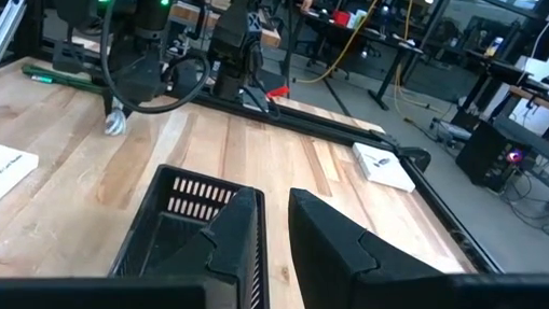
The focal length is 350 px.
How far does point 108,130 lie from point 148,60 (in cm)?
11.9

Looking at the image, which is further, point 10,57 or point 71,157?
point 10,57

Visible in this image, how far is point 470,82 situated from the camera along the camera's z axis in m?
4.28

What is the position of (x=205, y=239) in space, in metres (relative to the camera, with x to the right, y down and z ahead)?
(-0.014, 0.017, 0.071)

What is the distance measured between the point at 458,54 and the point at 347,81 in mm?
1288

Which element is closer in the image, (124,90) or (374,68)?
(124,90)

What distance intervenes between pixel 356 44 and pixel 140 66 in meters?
4.18

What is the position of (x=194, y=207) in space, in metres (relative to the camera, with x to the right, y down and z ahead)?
(-0.084, 0.055, 0.365)

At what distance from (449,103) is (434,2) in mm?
1206

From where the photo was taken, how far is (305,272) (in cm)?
8.8

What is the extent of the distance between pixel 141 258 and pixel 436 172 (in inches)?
122.98

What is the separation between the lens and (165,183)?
34.9 cm

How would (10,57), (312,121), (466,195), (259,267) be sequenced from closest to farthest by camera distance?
(259,267)
(10,57)
(312,121)
(466,195)

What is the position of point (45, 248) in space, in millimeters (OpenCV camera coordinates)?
(-193, 80, 281)

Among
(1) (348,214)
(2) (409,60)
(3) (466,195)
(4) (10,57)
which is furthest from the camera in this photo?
(2) (409,60)

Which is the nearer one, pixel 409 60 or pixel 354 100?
pixel 354 100

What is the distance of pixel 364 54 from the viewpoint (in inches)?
169.88

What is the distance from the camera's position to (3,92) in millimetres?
453

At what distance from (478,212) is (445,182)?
355 millimetres

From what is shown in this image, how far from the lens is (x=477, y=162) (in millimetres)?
3180

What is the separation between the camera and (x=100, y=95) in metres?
0.54

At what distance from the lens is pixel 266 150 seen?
1.895 ft

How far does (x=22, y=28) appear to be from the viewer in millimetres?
540
